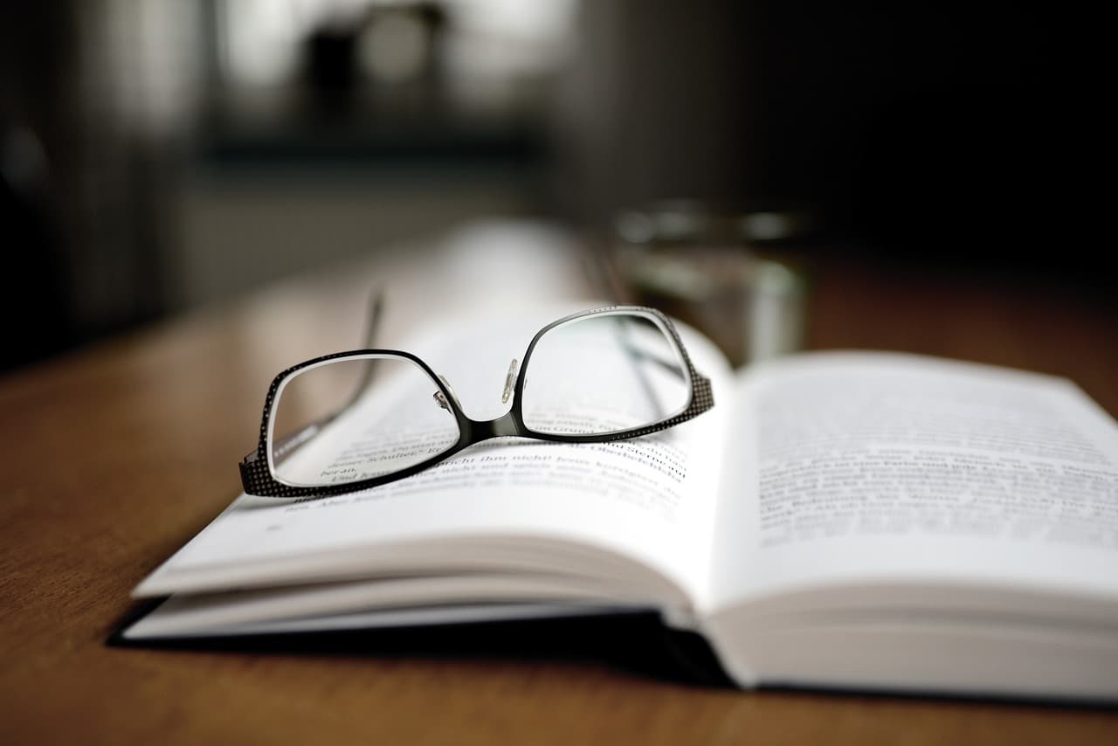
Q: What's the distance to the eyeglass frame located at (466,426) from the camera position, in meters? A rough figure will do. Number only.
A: 0.34
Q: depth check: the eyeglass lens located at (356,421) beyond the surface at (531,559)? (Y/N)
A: Y
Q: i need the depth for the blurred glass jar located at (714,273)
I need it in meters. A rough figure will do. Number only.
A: 0.50
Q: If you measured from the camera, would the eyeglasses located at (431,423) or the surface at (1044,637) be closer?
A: surface at (1044,637)
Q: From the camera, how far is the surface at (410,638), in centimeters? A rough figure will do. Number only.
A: 30
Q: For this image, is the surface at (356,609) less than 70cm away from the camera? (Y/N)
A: Y
